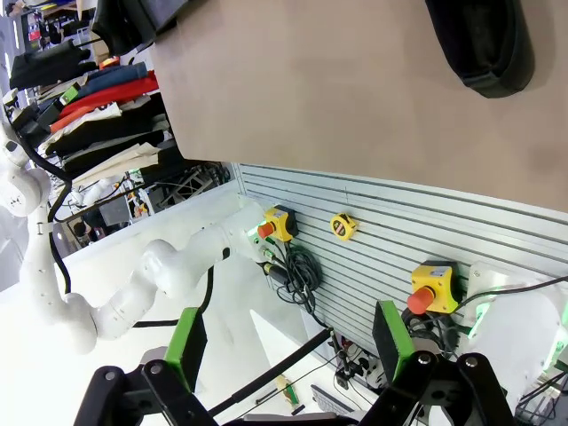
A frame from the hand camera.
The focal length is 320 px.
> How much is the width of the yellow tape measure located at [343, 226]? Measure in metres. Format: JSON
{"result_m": 0.057}
